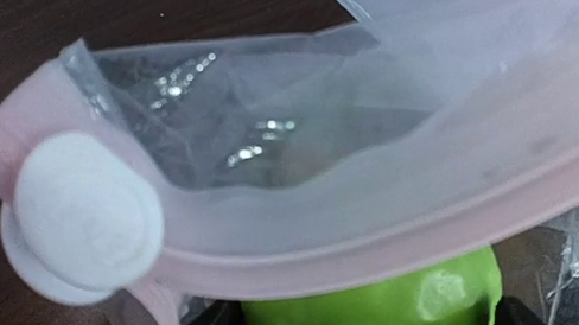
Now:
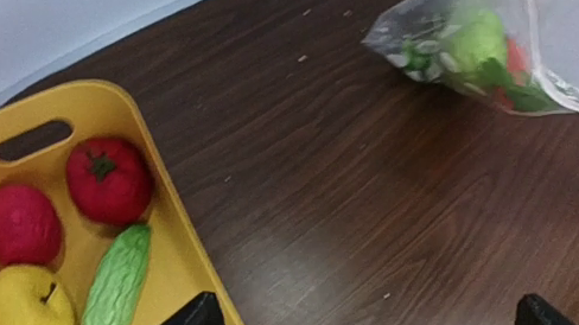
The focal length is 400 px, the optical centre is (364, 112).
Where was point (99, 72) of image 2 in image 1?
out of view
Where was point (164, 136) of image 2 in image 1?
out of view
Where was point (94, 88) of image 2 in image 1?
out of view
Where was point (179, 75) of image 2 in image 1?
out of view
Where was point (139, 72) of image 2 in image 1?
out of view
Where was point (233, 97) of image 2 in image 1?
out of view
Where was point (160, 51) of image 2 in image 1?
out of view
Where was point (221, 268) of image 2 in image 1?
out of view
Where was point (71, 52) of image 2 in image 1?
out of view
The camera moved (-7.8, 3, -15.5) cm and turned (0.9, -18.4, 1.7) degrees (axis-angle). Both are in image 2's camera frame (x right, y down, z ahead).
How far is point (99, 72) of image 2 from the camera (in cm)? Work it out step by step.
In image 1: out of view, so can't triangulate
Depth by eye ~ 39.9 cm
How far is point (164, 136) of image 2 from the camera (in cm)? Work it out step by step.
In image 1: out of view, so can't triangulate
Depth by eye ~ 38.2 cm
